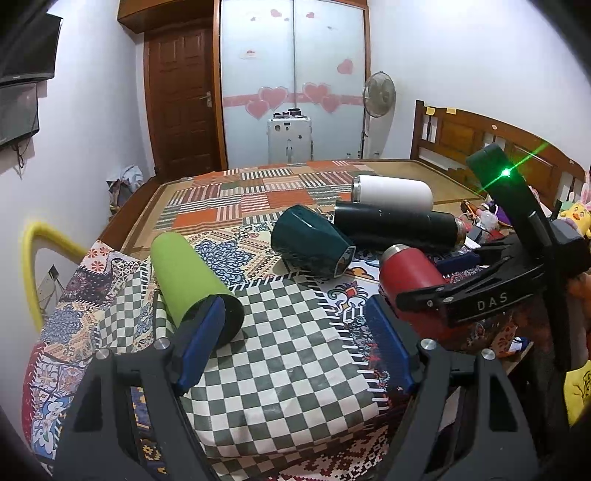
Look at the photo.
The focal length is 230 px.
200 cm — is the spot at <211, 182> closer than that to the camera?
yes
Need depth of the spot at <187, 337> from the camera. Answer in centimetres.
The spot at <187, 337> sits about 7.8 cm away.
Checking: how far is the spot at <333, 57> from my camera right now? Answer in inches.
Somewhere near 66.9 in.
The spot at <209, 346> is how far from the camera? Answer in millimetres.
Estimated at 89 mm.
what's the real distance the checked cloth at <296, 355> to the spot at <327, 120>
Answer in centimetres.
Looks like 230.2 cm.
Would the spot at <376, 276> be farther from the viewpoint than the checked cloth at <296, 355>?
yes
